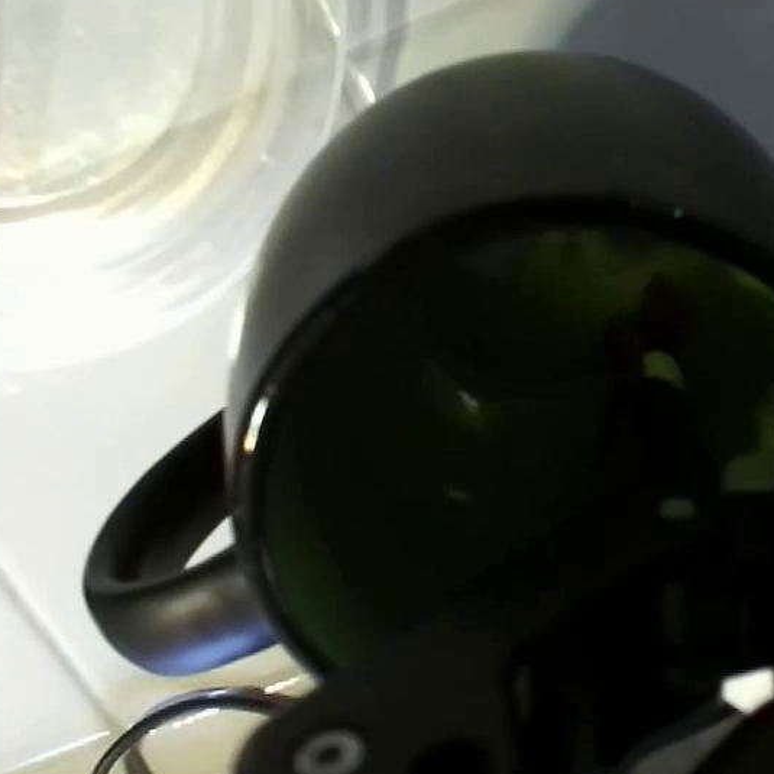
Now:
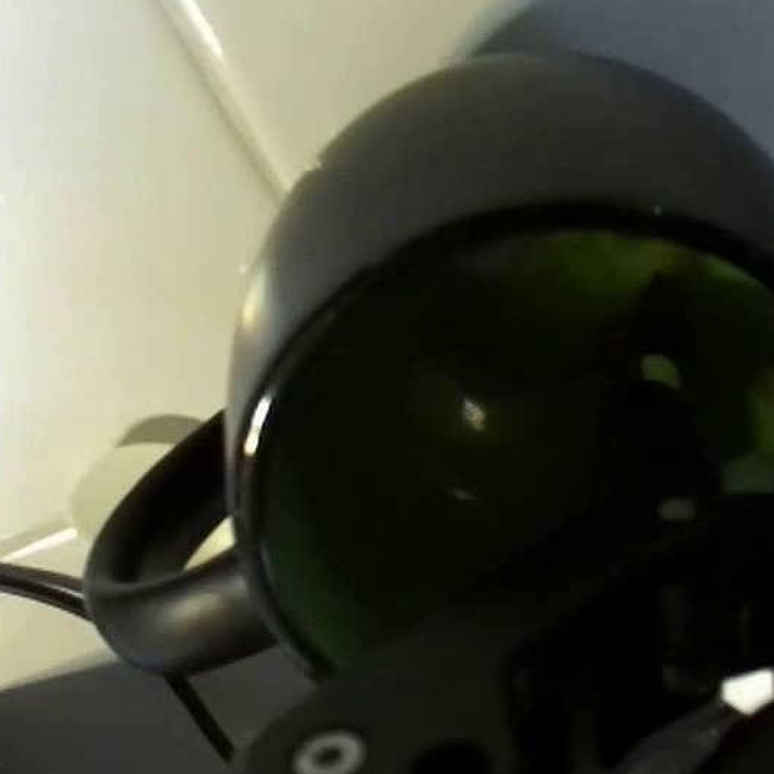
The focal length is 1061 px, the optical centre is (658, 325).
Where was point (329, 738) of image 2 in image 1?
on the gripper
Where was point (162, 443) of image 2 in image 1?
hidden
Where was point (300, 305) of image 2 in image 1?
moved
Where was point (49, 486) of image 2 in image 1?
hidden
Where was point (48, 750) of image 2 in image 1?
out of view
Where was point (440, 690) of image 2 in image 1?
on the gripper
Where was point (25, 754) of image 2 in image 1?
out of view
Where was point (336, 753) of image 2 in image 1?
on the gripper
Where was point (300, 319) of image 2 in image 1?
moved
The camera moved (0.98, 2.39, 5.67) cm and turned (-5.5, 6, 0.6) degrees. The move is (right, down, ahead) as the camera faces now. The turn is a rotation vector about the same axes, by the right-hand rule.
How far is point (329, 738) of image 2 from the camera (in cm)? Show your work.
In image 1: it moves with the camera, so can't triangulate
Depth ≈ 8.6 cm
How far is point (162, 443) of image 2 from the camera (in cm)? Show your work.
In image 1: hidden, so can't triangulate
Depth ≈ 24.9 cm
